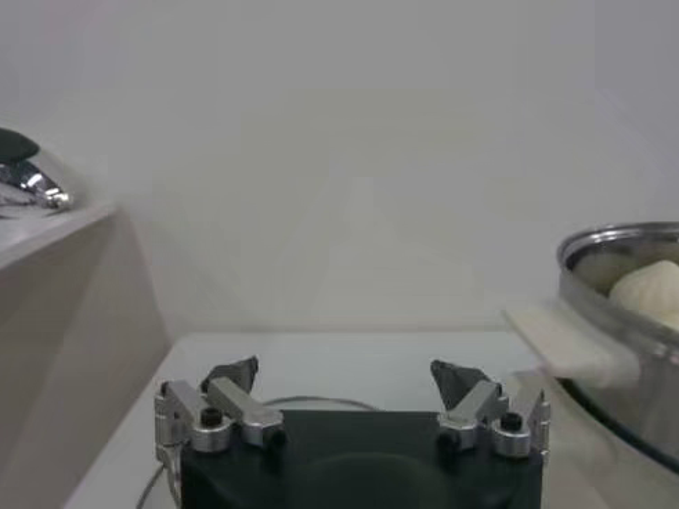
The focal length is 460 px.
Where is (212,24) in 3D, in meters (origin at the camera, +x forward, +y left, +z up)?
(0.542, 0.153, 0.276)

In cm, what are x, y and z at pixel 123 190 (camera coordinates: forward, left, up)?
(60.8, 29.2, 8.7)

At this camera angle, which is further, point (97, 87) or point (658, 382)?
point (97, 87)

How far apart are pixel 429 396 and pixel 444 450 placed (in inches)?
15.65

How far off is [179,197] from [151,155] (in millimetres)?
63

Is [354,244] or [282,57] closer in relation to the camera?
[282,57]

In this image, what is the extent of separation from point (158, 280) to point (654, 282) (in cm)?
58.9

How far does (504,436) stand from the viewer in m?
0.147

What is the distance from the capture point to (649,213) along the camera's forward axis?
0.609m

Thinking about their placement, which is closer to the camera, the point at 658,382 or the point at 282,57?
the point at 658,382

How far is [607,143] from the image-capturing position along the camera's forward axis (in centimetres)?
58.0

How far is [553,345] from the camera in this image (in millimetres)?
265

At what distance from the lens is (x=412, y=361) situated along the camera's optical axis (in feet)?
1.941

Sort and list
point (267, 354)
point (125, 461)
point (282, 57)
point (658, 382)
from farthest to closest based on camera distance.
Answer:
point (267, 354) > point (282, 57) > point (125, 461) > point (658, 382)

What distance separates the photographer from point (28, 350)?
0.690 meters

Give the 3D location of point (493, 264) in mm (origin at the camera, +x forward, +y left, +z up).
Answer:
(639, -214, -15)

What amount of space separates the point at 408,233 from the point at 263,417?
495 mm

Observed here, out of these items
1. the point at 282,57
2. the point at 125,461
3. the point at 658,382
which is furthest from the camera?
the point at 282,57

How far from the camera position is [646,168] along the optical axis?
58.9 centimetres

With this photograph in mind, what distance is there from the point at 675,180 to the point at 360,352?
46.8 centimetres

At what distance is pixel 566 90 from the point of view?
1.840 ft

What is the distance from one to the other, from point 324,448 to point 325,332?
0.525 m

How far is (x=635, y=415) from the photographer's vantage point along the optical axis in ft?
0.817
